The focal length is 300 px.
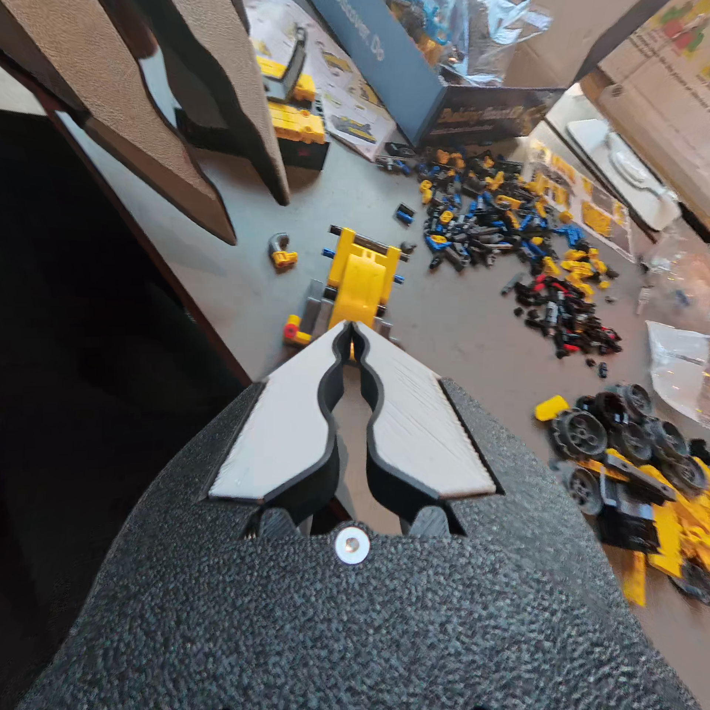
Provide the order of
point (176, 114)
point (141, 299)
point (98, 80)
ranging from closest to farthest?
point (98, 80)
point (176, 114)
point (141, 299)

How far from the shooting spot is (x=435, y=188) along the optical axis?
288mm

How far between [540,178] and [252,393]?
1.525 feet

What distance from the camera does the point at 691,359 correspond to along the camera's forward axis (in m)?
0.302

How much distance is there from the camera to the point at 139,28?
0.136m

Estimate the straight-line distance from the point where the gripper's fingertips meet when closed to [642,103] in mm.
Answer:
521

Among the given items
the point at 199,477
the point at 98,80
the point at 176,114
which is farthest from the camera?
the point at 176,114

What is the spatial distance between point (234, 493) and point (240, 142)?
0.157 meters

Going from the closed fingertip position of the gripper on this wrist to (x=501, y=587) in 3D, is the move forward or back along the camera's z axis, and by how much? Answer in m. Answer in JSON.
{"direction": "back", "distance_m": 0.106}

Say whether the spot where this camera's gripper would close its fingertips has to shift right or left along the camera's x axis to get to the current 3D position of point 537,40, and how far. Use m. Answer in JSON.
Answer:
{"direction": "right", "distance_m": 0.229}

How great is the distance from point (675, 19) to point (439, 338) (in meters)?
0.503

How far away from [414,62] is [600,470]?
37.8 centimetres

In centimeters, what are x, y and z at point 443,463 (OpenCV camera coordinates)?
(2.1, 2.6, 7.1)

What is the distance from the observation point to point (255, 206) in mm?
213

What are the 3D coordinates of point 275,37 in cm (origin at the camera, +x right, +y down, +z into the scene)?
(-7.3, -29.3, 27.5)

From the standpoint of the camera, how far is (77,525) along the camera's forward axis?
0.585 feet

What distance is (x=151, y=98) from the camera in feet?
0.359

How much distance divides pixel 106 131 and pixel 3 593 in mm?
237

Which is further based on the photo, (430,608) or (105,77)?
(105,77)

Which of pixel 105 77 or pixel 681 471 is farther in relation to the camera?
pixel 681 471

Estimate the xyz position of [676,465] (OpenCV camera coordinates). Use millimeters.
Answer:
(264, 90, 245)

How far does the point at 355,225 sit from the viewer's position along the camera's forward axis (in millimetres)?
241

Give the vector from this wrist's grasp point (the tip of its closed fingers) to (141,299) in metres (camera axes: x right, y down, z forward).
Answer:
(-0.243, -0.049, 0.187)

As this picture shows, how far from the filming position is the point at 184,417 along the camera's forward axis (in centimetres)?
29.0

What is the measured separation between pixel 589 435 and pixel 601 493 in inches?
1.56

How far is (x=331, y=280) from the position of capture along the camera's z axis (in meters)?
0.180

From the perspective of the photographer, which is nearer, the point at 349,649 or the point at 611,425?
the point at 349,649
